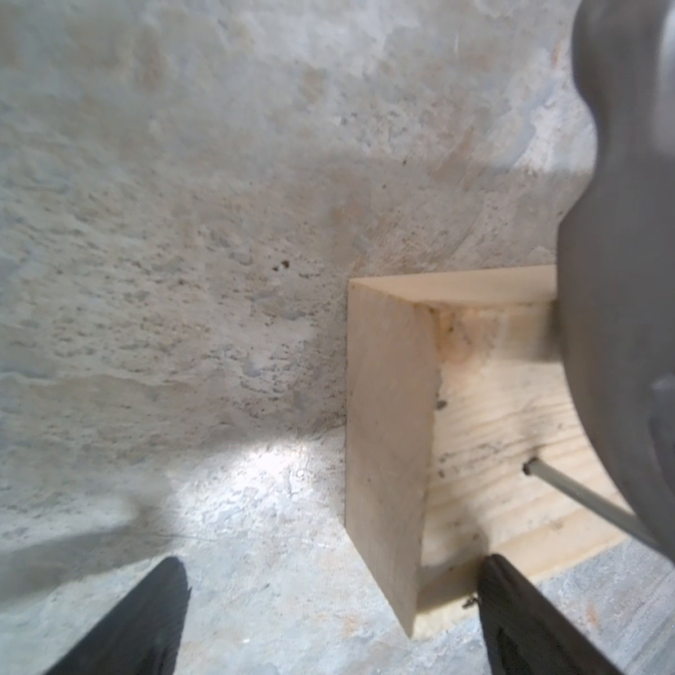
| the wooden block at (459, 397) alignment move from the gripper axis | Right 0.02 metres, then up 0.05 metres. |
| the wooden block at (459, 397) range from camera | 0.07 metres. |
